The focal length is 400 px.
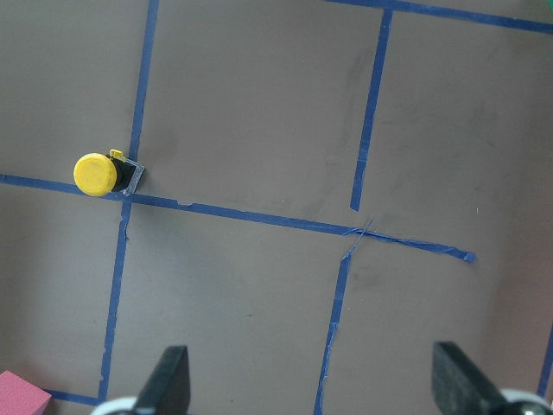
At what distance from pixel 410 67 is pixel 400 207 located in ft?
0.471

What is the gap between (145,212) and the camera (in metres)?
0.434

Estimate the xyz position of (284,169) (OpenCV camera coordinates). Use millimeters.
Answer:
(8, -41, 425)

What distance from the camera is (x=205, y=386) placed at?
44.8 cm

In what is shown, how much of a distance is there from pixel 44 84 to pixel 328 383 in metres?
0.446

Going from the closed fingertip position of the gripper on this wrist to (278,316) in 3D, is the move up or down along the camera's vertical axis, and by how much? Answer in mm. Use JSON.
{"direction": "down", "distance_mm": 60}

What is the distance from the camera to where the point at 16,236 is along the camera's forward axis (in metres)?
0.441

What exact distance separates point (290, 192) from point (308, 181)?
0.023m

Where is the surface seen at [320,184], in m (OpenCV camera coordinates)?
(0.045, -0.026, 0.425)

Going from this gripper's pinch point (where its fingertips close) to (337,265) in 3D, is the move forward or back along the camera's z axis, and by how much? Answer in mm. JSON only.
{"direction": "forward", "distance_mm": 271}

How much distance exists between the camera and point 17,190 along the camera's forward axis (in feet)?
1.435

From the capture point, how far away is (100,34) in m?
0.420

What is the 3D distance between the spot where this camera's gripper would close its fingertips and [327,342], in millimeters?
295

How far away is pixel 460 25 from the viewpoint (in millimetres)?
407

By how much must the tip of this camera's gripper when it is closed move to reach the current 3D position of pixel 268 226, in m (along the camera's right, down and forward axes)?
(-0.022, -0.038, 0.270)

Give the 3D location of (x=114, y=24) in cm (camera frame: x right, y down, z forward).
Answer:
(-17.1, -19.3, 41.9)

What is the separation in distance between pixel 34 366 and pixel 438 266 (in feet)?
1.520

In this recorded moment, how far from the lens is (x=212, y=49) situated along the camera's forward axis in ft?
1.369

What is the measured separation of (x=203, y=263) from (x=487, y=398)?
35.5cm

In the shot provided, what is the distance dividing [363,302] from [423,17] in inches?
11.88

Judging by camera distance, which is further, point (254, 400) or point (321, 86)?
point (254, 400)

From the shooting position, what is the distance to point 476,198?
1.380 feet

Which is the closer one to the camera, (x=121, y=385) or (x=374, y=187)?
(x=374, y=187)

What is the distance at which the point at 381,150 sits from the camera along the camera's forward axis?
1.378ft
